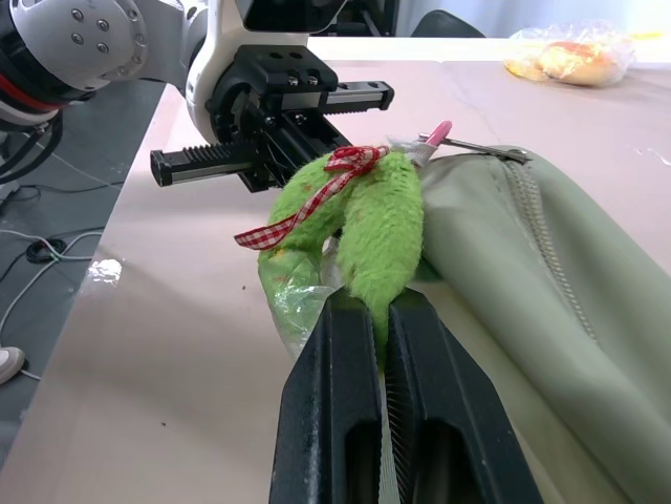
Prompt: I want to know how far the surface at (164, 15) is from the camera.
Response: 21.0 cm

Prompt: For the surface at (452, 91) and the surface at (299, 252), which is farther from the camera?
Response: The surface at (452, 91)

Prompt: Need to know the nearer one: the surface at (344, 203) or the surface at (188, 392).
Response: The surface at (344, 203)

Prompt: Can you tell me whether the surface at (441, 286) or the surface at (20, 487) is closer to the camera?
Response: The surface at (441, 286)

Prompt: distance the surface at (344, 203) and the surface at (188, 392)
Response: 18.4 cm

